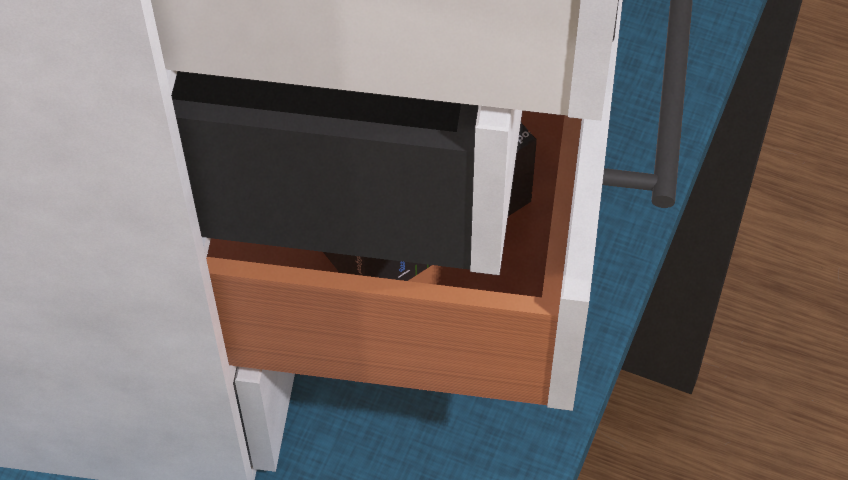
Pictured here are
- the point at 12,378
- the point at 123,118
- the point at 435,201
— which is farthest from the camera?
the point at 12,378

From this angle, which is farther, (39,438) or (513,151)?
(39,438)

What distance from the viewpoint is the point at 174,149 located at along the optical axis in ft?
2.300

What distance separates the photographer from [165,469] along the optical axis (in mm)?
977

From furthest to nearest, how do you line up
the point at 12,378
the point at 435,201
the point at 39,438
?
the point at 39,438 > the point at 12,378 > the point at 435,201

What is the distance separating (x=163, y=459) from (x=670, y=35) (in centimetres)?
33.6

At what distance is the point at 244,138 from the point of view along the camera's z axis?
715mm

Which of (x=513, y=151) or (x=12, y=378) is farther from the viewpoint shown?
(x=12, y=378)

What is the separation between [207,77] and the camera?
824 mm

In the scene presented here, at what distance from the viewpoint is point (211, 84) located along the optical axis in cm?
82.2

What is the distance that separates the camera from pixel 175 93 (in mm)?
820

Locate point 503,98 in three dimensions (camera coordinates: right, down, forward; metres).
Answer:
(0.028, -0.050, 0.667)

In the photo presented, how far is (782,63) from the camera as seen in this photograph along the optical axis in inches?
57.32

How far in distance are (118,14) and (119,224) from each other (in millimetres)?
145

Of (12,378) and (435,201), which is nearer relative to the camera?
(435,201)

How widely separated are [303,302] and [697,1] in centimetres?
43.9

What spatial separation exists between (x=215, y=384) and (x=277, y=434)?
11.4 centimetres

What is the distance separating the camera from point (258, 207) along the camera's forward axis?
759mm

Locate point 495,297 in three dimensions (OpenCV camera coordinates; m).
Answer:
(0.031, 0.025, 0.807)

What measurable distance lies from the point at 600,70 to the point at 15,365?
1.229 ft

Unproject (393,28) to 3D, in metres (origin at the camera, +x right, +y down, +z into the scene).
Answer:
(-0.010, -0.072, 0.640)

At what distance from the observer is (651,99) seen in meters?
1.124
